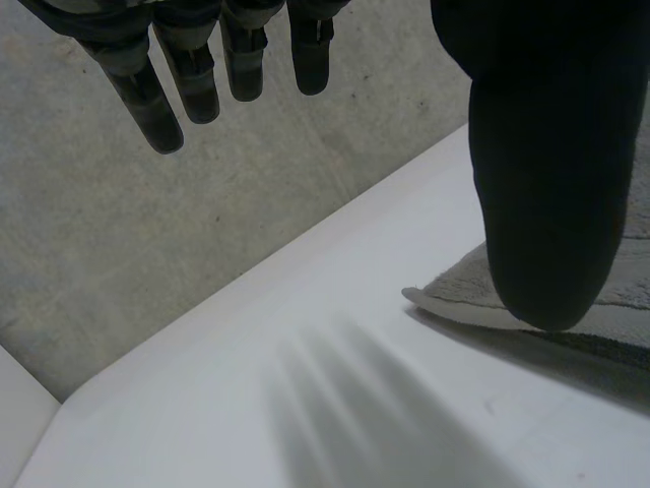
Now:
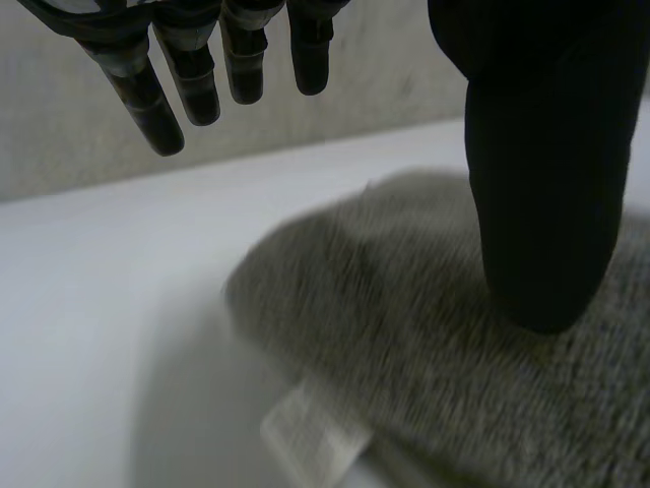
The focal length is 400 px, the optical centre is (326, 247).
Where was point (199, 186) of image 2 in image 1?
[287, 270]
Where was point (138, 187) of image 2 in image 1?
[233, 292]
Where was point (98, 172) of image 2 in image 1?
[192, 294]
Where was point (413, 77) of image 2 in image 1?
[426, 97]
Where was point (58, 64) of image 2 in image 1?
[135, 217]
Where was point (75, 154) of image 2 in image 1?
[170, 286]
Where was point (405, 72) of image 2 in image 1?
[417, 96]
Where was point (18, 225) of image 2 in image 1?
[154, 365]
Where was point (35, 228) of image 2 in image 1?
[170, 362]
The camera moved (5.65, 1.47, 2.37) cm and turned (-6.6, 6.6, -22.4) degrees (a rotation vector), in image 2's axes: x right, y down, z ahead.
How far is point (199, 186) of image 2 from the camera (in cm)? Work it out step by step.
Match in image 1: (287, 270)
Lens distortion: small
Corrected for the turn = (287, 270) rotated by (6.6, -6.6, 22.4) degrees = (244, 199)
Shift in x = 244 − 199 = 45 px
Pixels from centre = 244 − 326 = -82 px
Depth = (focal length × move right − pixels from centre × move ahead) / shift = (400 × 5.65 − (-82) × 2.37) / 45 = (2260 − (-194.34)) / 45 = 2454.34 / 45 = 54.5 cm
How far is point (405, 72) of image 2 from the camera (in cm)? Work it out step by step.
Match in image 1: (417, 96)
Lens distortion: small
Corrected for the turn = (417, 96) rotated by (6.6, -6.6, 22.4) degrees = (434, 86)
Shift in x = 434 − 405 = 29 px
Pixels from centre = 434 − 326 = 108 px
Depth = (focal length × move right − pixels from centre × move ahead) / shift = (400 × 5.65 − 108 × 2.37) / 29 = (2260 − 255.96) / 29 = 2004.04 / 29 = 69.1 cm
